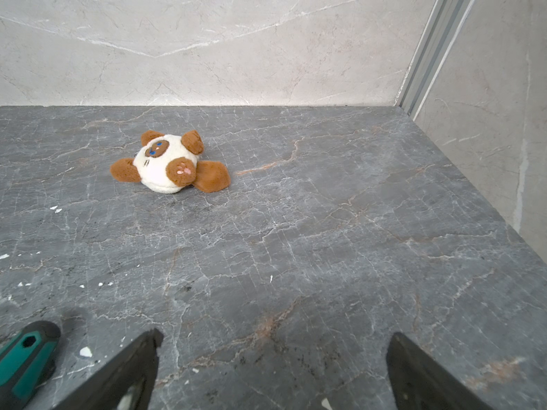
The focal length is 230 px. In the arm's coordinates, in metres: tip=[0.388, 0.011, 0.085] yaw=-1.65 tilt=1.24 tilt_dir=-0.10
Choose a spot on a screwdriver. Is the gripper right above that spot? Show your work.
Screwdriver: pixel (8, 372)
Spot straight below the gripper: (267, 381)
Error right in the image ≈ -0.144 m
Error up in the image ≈ 0.001 m
Image right, in the arm's axes = (cos(yaw), sin(yaw)) = (cos(-1.65), sin(-1.65)) = (-0.079, -0.997)
Image up, in the arm's axes = (-sin(yaw), cos(yaw)) = (0.997, -0.079)
Move = error right · image right + error up · image up = -0.144 · (-0.079, -0.997) + 0.001 · (0.997, -0.079) = (0.012, 0.143) m
New position = tip + move = (0.388, 0.011) + (0.012, 0.143) = (0.400, 0.154) m
Distance to move = √(0.012² + 0.143²) = 0.144 m
Lined up (within 0.02 m)? 0.144 ≥ 0.02, so no
